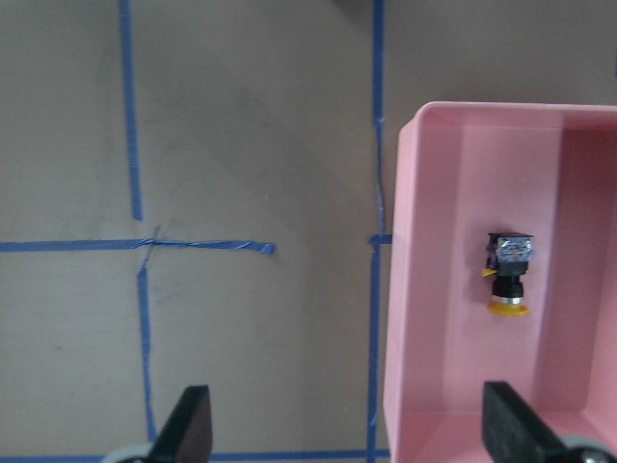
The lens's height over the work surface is 43.9 centimeters.
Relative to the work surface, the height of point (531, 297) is 0.0 centimeters.
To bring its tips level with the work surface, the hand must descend 29.1 centimeters.
